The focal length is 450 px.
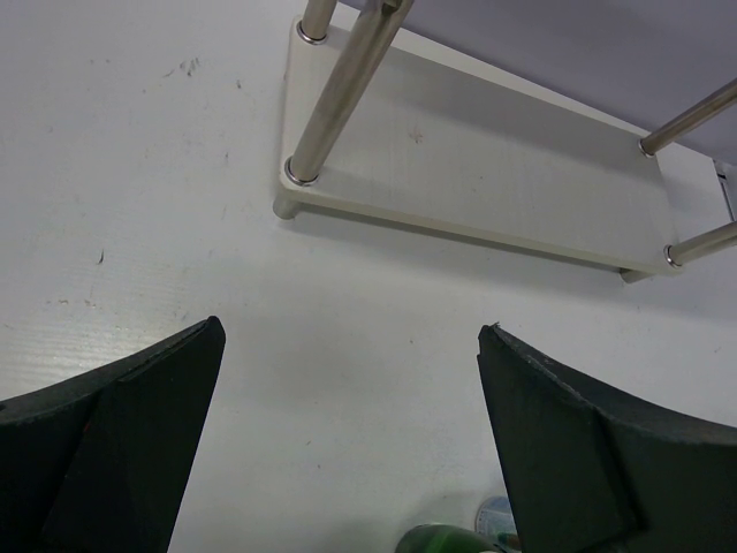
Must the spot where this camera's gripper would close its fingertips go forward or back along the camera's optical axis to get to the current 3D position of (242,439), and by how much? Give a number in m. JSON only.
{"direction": "forward", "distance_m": 0.204}

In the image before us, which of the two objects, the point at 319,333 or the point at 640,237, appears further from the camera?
the point at 640,237

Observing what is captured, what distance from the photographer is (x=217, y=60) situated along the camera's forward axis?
1.496 ft

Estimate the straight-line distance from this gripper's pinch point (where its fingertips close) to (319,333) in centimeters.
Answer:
26.1

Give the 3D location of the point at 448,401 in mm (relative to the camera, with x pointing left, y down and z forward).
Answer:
(-79, 117, 434)

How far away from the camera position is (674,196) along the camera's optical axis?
70.3 centimetres

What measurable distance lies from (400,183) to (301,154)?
10.4 cm

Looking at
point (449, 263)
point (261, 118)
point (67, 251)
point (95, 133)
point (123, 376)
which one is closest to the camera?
point (123, 376)

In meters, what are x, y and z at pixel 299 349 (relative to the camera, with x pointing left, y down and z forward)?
(0.058, 0.061, 0.394)

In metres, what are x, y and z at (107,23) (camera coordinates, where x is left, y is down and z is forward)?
(0.246, -0.243, 0.422)

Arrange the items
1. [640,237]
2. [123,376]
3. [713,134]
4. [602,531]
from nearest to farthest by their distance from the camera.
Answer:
[602,531], [123,376], [640,237], [713,134]

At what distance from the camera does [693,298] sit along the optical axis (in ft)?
2.09

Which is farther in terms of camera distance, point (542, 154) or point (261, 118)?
point (542, 154)

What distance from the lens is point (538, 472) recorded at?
0.320 ft

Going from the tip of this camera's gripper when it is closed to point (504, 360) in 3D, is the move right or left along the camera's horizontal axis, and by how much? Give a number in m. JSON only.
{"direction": "right", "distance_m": 0.043}

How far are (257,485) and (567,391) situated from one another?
0.32 m

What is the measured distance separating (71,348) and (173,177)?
0.16 metres

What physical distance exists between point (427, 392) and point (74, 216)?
34.0 centimetres

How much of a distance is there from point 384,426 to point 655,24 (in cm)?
59.4

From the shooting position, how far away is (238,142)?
0.44 meters

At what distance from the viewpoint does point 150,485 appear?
0.336ft

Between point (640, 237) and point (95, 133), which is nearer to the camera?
point (95, 133)

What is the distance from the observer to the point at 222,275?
389mm

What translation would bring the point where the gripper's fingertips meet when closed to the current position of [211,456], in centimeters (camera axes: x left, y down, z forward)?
(11.2, 11.7, 19.1)

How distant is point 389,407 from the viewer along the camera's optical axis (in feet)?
1.34

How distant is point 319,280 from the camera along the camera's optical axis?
0.42m
